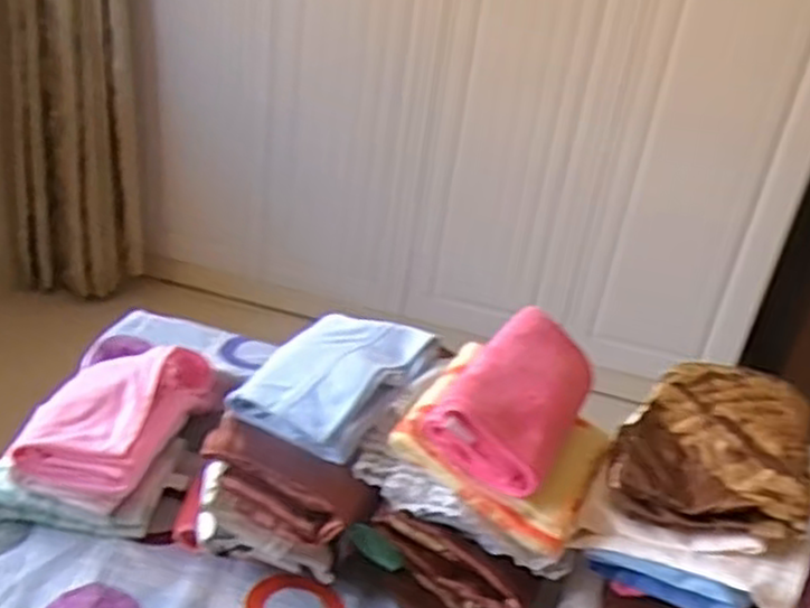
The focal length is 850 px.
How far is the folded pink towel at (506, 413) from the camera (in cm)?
70.7
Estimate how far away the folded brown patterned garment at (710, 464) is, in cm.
71.1
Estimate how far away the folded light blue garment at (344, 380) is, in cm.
79.1
